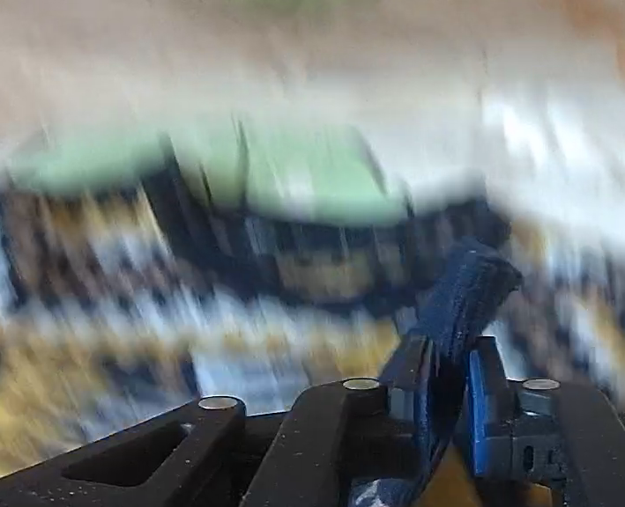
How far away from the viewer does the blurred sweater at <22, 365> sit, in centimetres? 23.7 cm.
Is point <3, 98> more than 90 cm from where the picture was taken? No.
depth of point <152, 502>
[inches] 2.9 in.
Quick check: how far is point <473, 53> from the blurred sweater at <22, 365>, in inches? 19.1 in.
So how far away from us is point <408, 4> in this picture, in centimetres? 67.0 cm.
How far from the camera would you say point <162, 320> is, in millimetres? 271 mm.
